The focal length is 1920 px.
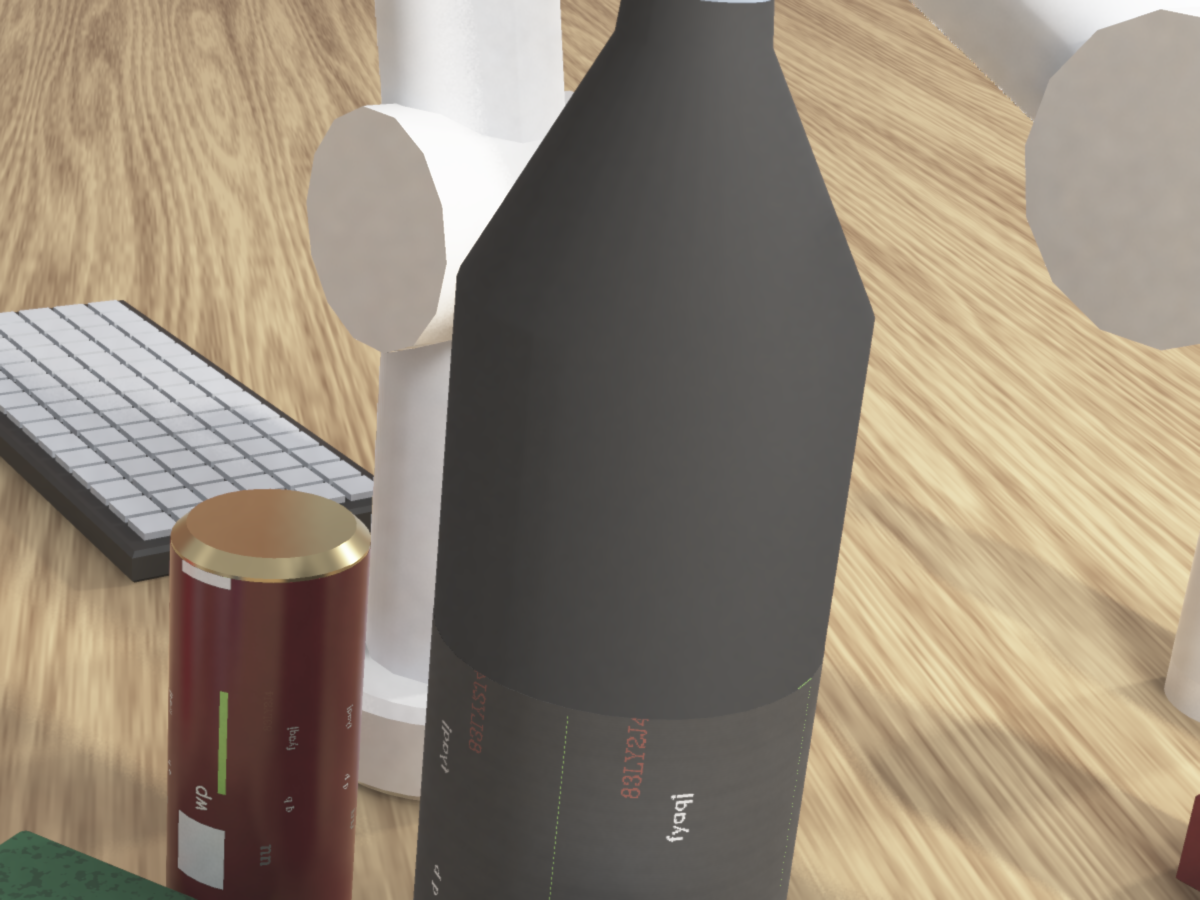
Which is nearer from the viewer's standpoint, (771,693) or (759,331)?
(759,331)

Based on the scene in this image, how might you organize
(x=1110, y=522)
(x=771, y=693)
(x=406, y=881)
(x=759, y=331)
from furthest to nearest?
(x=1110, y=522)
(x=406, y=881)
(x=771, y=693)
(x=759, y=331)

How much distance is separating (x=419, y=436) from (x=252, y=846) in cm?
15.0

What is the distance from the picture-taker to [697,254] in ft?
1.198

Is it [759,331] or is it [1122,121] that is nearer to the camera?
[759,331]

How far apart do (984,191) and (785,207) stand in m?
1.223

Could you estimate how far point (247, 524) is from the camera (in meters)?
0.511

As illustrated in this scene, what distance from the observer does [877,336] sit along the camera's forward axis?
1.164 metres

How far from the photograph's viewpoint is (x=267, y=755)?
0.510m

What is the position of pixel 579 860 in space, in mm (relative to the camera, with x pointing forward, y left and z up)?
(404, 4, -86)

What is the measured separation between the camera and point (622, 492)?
0.373m

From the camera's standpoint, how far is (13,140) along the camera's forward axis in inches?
55.61

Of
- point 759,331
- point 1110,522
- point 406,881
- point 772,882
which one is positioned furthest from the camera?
point 1110,522

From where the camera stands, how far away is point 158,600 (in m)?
0.756

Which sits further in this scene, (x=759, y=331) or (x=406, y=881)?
(x=406, y=881)

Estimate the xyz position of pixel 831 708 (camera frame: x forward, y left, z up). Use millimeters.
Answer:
(725, -87, -98)

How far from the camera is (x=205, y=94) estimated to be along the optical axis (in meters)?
1.619

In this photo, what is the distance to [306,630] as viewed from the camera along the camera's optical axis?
19.66 inches

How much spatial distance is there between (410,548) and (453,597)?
22.2cm

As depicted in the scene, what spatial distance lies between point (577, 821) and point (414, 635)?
24.4 centimetres

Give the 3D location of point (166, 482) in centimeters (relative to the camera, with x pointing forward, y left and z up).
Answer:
(82.1, 18.5, -1.4)

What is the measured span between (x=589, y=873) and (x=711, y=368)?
11.5cm

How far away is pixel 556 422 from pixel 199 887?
225mm
